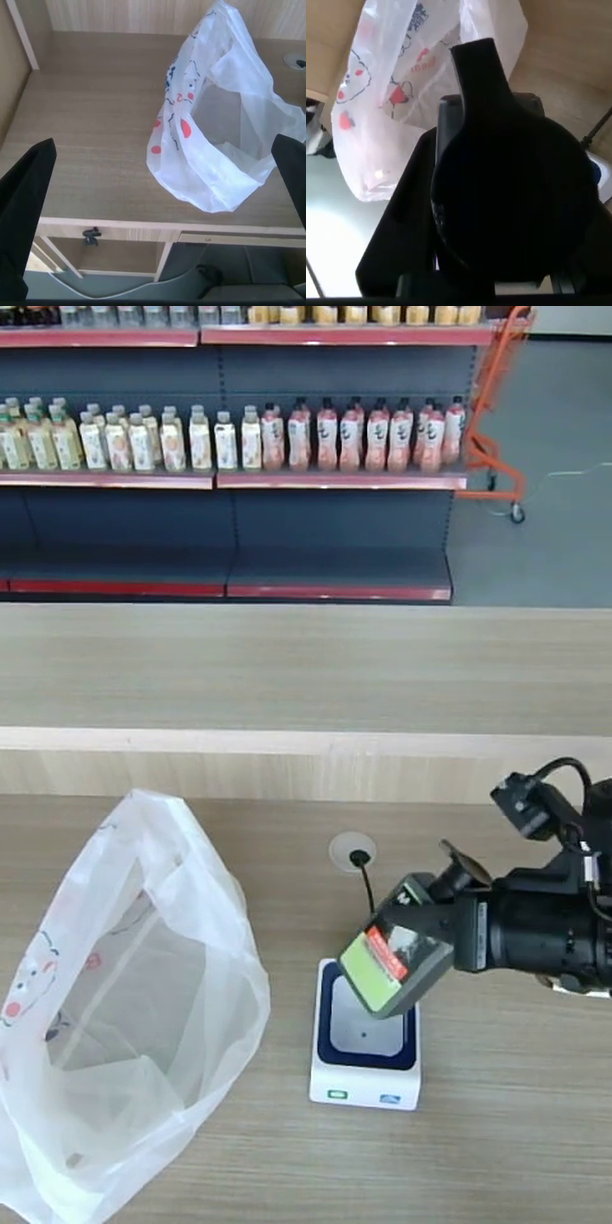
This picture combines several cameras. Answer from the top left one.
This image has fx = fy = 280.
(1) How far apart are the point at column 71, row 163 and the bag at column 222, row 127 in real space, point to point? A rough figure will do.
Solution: The 3D distance between the point at column 71, row 163 and the bag at column 222, row 127 comes to 27 cm.
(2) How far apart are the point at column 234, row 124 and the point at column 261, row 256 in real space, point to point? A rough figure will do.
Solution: The 3D distance between the point at column 234, row 124 and the point at column 261, row 256 comes to 76 cm.
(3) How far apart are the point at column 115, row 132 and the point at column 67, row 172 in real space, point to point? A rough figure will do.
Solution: The 3D distance between the point at column 115, row 132 and the point at column 67, row 172 comes to 11 cm.
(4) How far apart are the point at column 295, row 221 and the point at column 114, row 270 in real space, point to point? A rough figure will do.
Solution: The 3D distance between the point at column 295, row 221 and the point at column 114, row 270 comes to 66 cm.
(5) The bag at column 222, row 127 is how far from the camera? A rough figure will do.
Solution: The depth of the bag at column 222, row 127 is 52 cm.
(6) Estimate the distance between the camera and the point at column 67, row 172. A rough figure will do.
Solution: The range from the camera to the point at column 67, row 172 is 45 cm.
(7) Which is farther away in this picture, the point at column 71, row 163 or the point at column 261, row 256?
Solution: Comparing the point at column 71, row 163 with the point at column 261, row 256, the object at greater depth is the point at column 261, row 256.
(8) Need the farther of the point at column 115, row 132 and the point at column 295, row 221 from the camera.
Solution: Measured from the camera, the farther of the point at column 115, row 132 and the point at column 295, row 221 is the point at column 115, row 132.
